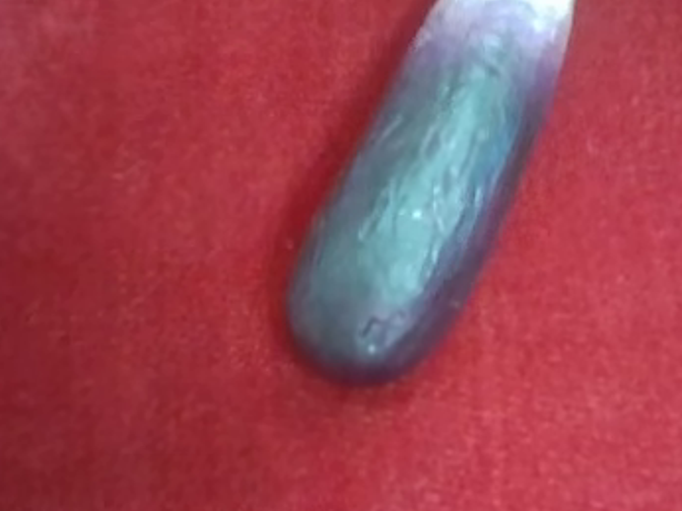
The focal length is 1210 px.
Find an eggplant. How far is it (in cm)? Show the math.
Position in the image: (440, 162)
Edge pixels: (391, 83), (529, 151)
Size in the image = sqrt((529 - 391)^2 + (151 - 83)^2) = 154 px
Real size: about 3.9 cm
Distance from the camera = focal length * real size / size in the image = 1210 * 3.9 / 154 = 30.6 cm
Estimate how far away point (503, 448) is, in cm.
31.6
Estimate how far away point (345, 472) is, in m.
0.321
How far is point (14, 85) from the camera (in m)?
0.352
